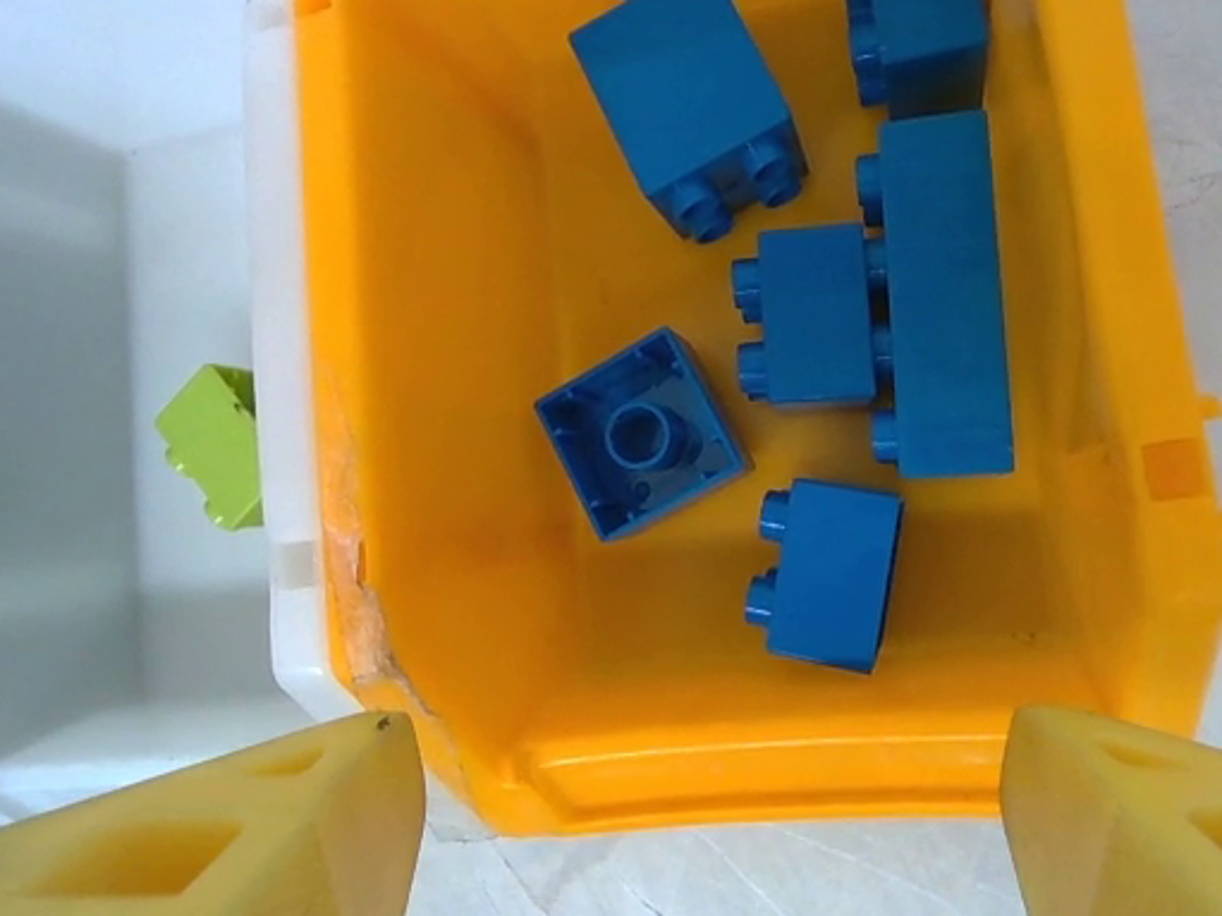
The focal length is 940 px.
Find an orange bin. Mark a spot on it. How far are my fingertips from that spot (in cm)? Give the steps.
Where the fingertips would meet: pixel (709, 759), depth ~ 9.3 cm
Orange bin: pixel (419, 307), depth ~ 15.8 cm
Forward = object depth - fingertip depth = 15.8 - 9.3 = 6.5 cm
Right of the fingertips ~ -4.8 cm
Down from the fingertips ~ -5.2 cm
Distance = sqrt(forward**2 + right**2 + down**2) = sqrt(6.5**2 + (-4.8)**2 + (-5.2)**2) = 9.6 cm
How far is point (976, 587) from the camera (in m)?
0.187
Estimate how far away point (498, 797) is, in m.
0.160
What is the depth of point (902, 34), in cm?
17.1
